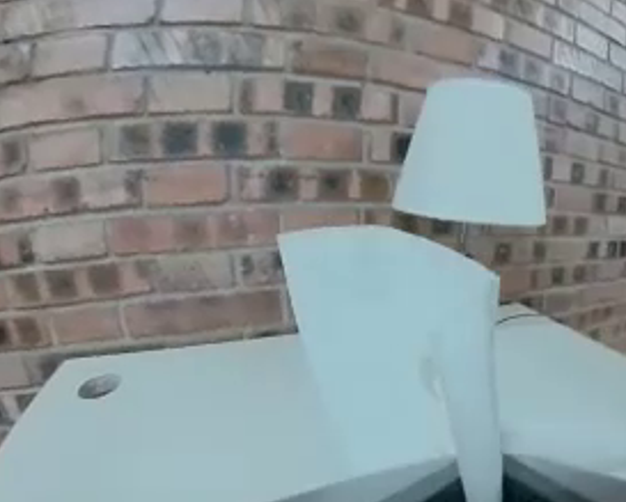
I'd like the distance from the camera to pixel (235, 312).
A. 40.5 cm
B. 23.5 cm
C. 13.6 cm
A

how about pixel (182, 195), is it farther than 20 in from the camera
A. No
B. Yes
A

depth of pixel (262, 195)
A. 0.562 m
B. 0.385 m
B

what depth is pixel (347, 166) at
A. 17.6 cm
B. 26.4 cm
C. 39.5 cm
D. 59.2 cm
C

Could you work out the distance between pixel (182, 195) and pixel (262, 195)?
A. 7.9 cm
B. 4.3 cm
A

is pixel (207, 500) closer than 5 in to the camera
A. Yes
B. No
B

